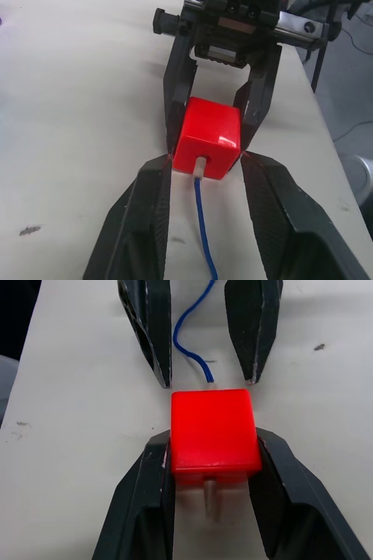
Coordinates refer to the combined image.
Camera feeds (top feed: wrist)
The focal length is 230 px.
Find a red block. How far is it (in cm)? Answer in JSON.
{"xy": [208, 137], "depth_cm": 10.5}
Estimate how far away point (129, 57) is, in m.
0.179
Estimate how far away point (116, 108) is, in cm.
14.4
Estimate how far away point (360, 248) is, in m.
0.114
